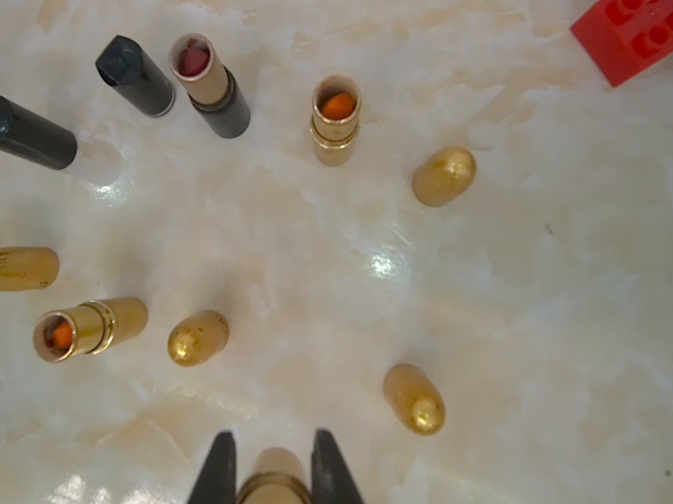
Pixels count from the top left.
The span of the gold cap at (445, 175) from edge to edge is 2 cm.
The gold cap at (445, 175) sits 16 cm from the camera.
